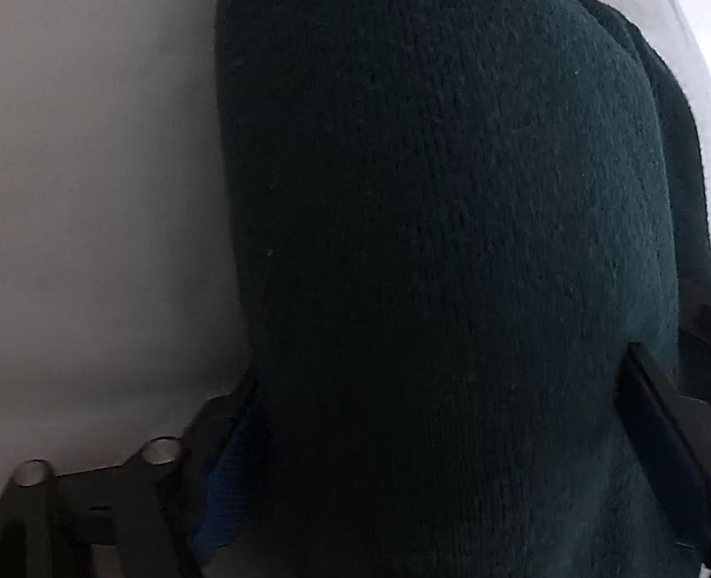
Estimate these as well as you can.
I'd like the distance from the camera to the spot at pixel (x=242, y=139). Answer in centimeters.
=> 9.3cm.
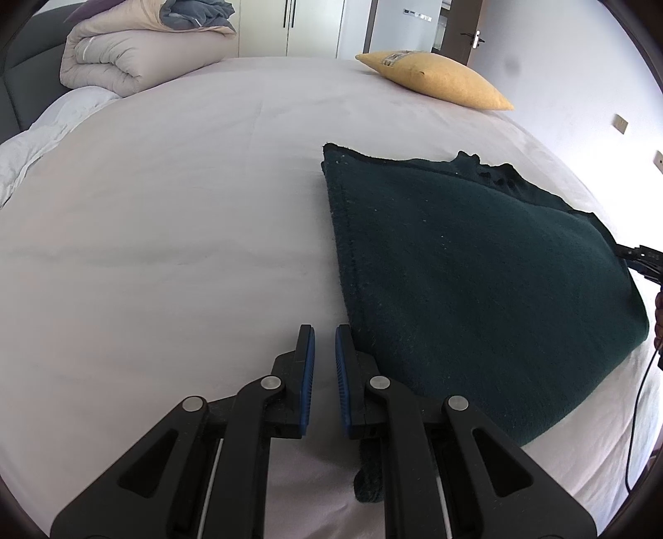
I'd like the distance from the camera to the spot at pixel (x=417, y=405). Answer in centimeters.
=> 6.9cm.
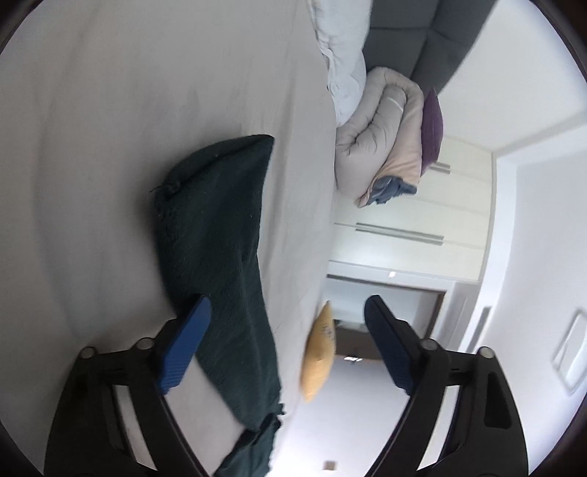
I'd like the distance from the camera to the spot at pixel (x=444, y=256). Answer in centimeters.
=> 208.2cm.
